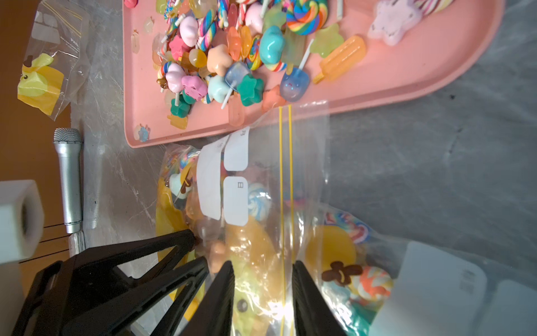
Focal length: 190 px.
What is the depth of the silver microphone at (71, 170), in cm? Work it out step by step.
Actual size ~ 23.2 cm
Edge pixels: (66, 128), (79, 230)
Size in pixels = sqrt((79 - 66)**2 + (230 - 128)**2) = 103 px
Depth = focal length * actual size / size in pixels = 190 * 23.2 / 103 = 42.8 cm
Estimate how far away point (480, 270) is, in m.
0.084
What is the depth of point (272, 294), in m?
0.121
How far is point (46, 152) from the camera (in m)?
0.523
